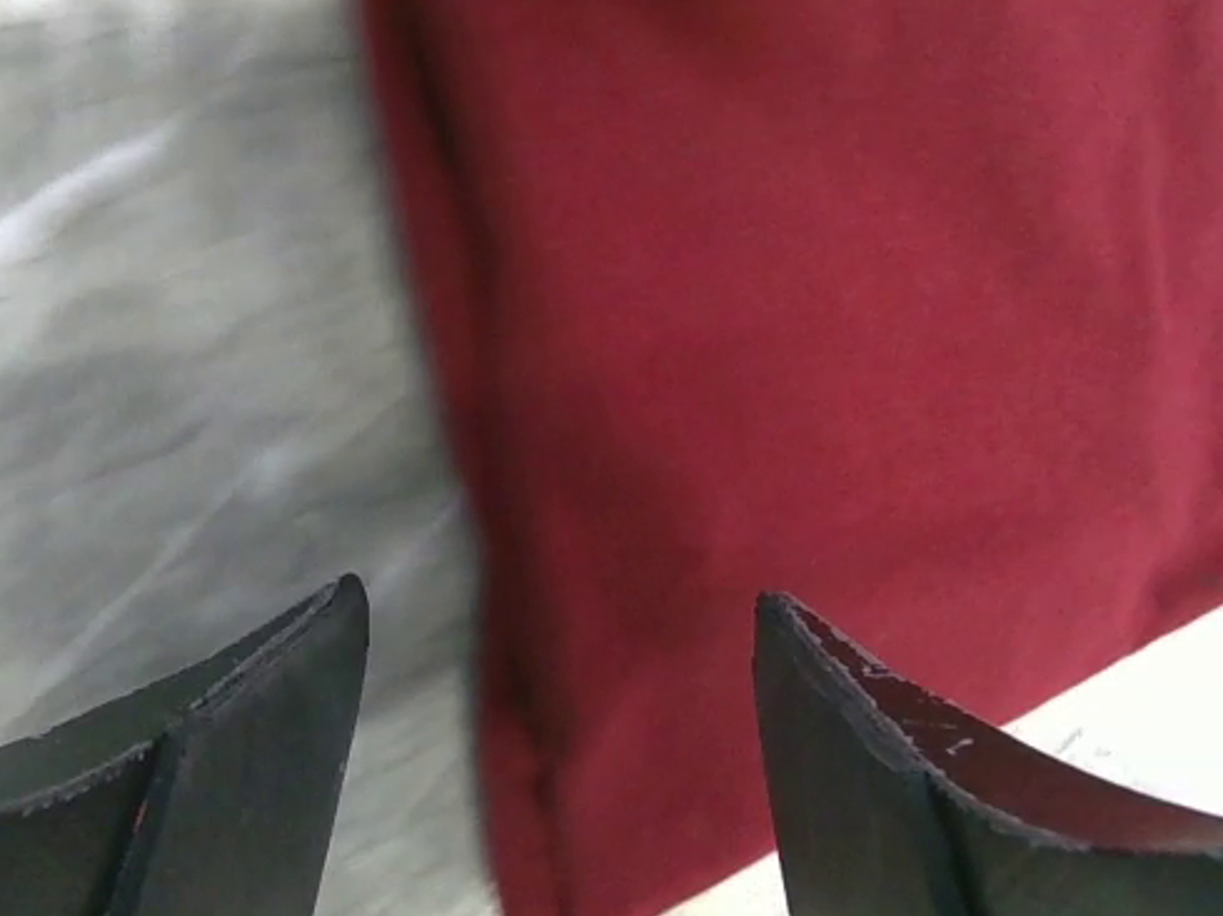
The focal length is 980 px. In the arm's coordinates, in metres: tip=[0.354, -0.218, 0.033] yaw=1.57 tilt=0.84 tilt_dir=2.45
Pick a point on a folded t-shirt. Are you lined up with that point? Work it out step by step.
Folded t-shirt: at (874, 263)
Where the gripper would land if it went straight down: (496, 574)
Offset right in the image ≈ 0.079 m
Offset up in the image ≈ 0.051 m
Image right, in the arm's axes = (cos(yaw), sin(yaw)) = (cos(1.57), sin(1.57)) = (0.001, 1.000)
Image up, in the arm's axes = (-sin(yaw), cos(yaw)) = (-1.000, 0.001)
Move = offset right * image right + offset up * image up = 0.079 * (0.001, 1.000) + 0.051 * (-1.000, 0.001) = (-0.051, 0.079) m
Goal = tip + move = (0.354, -0.218) + (-0.051, 0.079) = (0.303, -0.139) m
Distance to move = sqrt((-0.051)^2 + 0.079^2) = 0.094 m
Lined up (within 0.02 m)? 0.094 >= 0.02, so no
